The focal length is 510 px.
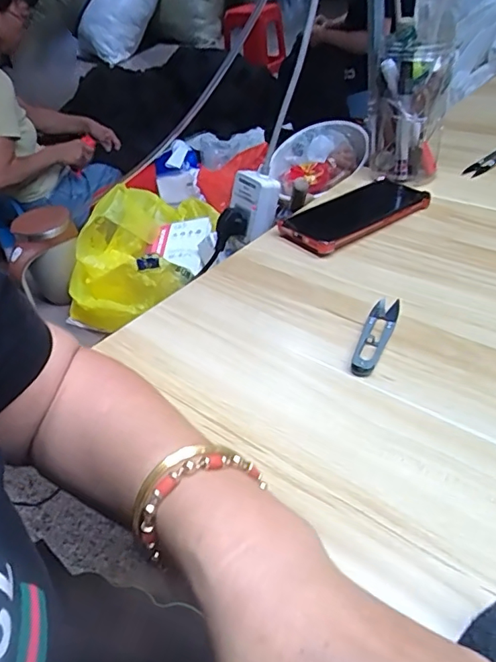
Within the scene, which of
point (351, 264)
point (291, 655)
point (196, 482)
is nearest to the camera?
point (291, 655)

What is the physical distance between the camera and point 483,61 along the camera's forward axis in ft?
6.628

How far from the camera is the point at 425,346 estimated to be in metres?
0.412

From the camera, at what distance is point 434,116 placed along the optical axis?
626 mm

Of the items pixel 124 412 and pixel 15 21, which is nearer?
pixel 124 412

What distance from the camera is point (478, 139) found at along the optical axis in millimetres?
731

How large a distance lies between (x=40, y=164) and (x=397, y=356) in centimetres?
144.5

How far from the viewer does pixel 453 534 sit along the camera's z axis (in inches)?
11.34

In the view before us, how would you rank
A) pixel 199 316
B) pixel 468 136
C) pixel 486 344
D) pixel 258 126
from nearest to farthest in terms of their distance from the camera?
pixel 486 344 → pixel 199 316 → pixel 468 136 → pixel 258 126

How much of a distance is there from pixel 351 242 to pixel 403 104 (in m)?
0.186

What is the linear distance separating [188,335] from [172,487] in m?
0.258

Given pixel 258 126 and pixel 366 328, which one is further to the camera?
pixel 258 126

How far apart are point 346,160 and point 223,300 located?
0.360 meters

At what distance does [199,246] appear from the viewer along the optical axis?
76.9 cm

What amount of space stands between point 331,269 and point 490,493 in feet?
0.875

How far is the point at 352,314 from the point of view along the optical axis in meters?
0.454

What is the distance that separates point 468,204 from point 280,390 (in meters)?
0.357

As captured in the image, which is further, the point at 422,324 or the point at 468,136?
the point at 468,136

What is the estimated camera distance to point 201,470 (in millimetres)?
212

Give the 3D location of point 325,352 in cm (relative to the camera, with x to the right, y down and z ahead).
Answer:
(6.3, 1.8, 42.0)

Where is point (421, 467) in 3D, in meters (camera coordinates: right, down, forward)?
(0.111, 0.088, 0.325)

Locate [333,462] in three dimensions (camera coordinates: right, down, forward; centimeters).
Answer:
(5.6, 8.6, 33.3)

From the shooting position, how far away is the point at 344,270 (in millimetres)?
510
